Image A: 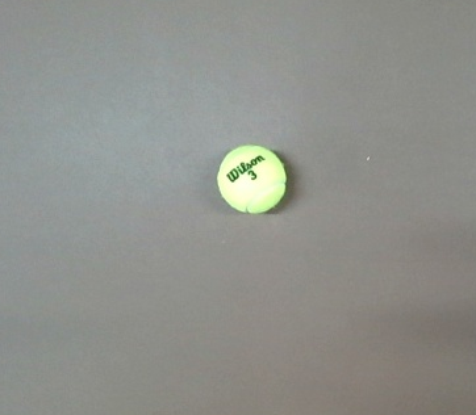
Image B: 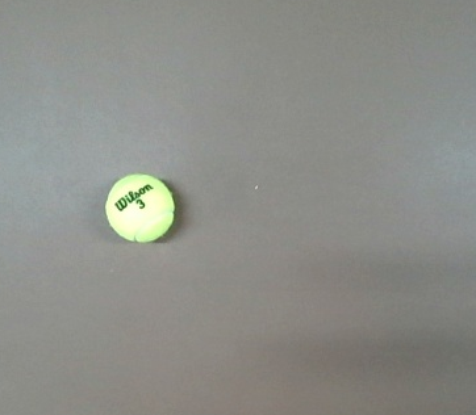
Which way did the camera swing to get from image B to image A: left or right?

left

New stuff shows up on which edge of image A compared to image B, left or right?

left

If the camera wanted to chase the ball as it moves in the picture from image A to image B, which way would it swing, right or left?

left

